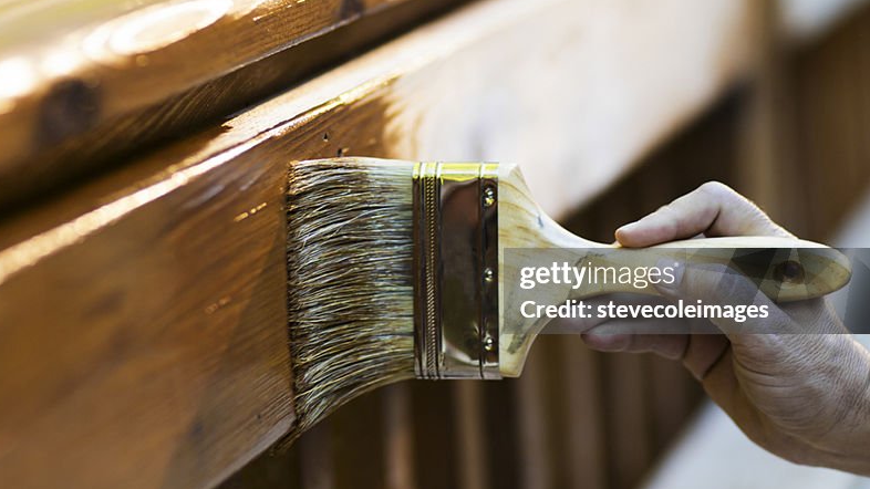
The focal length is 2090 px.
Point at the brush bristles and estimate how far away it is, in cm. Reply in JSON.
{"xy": [348, 279], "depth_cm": 74.6}
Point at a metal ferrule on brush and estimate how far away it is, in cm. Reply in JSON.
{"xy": [455, 269], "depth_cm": 73.6}
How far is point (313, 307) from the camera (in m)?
0.74
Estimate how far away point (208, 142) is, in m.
0.69
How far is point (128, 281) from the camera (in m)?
0.65
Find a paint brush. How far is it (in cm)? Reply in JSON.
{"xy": [449, 276], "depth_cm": 73.7}
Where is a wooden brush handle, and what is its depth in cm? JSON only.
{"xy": [546, 236], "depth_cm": 73.7}
